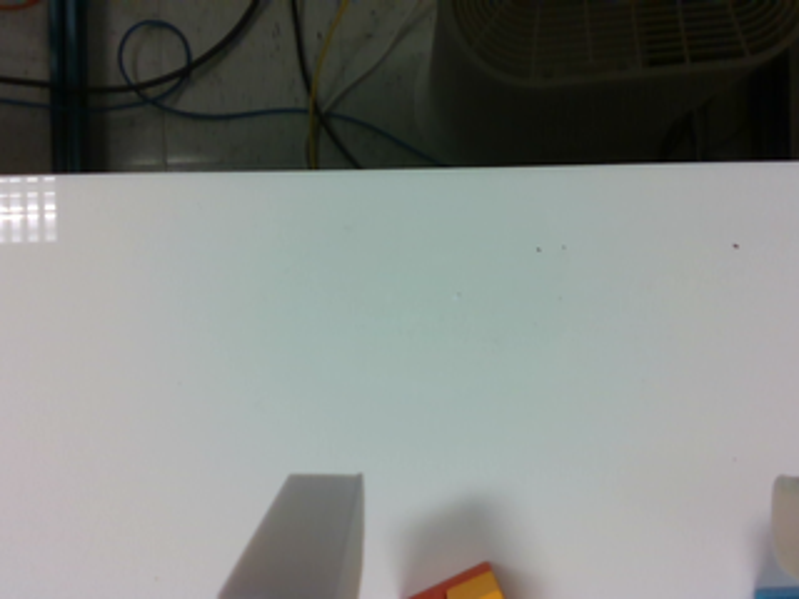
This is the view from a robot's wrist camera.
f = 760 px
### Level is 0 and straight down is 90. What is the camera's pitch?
around 88°

